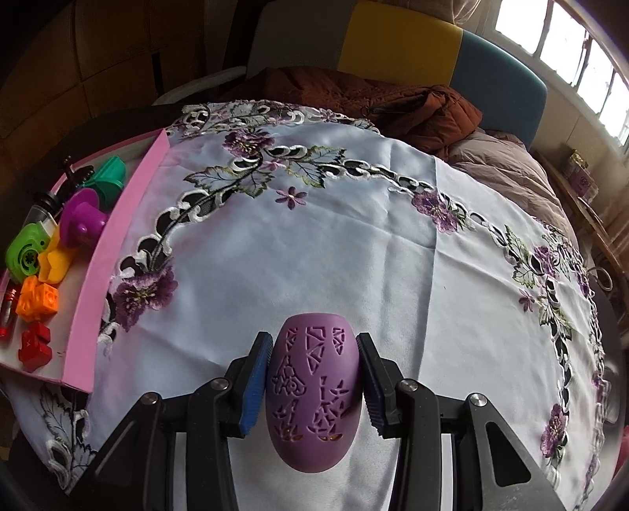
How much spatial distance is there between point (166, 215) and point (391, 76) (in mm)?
799

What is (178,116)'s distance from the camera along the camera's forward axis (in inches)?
12.30

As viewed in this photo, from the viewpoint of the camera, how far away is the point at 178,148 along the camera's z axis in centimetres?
23.9

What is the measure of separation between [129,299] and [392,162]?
305mm

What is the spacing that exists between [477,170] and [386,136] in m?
0.218

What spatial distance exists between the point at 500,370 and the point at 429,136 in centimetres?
48.9

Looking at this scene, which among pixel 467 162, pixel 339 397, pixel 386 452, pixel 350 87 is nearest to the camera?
pixel 339 397

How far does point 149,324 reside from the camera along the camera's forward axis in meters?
0.127

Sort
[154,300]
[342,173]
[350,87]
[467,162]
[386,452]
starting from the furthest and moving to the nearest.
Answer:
1. [350,87]
2. [467,162]
3. [342,173]
4. [154,300]
5. [386,452]

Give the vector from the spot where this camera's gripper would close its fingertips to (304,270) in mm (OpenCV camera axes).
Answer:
(-7, -40, 36)

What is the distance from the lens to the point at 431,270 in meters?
0.183

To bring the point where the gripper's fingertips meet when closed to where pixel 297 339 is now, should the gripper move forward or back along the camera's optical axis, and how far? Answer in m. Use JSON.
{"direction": "back", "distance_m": 0.028}

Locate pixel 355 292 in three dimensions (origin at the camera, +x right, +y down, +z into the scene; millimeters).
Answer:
(29, 12, 162)

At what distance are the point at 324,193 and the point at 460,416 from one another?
197 mm

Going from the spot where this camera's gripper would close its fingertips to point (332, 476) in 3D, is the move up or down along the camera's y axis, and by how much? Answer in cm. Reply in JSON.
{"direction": "down", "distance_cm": 7.3}

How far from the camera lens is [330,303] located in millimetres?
155

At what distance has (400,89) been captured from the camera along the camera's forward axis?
0.459 metres

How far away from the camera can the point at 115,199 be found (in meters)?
0.173

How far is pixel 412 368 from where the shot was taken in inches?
5.43

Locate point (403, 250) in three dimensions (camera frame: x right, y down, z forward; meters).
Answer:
(0.074, -0.020, 0.189)

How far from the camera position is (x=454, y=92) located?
43.3 centimetres

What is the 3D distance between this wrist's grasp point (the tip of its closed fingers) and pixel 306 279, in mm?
48

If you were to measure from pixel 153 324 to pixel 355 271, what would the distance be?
0.469 feet

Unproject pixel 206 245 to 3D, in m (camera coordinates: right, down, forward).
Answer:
(-0.078, -0.022, 0.166)

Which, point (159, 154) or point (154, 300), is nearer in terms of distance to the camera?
point (154, 300)

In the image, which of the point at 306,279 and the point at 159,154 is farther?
the point at 159,154

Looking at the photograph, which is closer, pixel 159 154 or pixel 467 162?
pixel 159 154
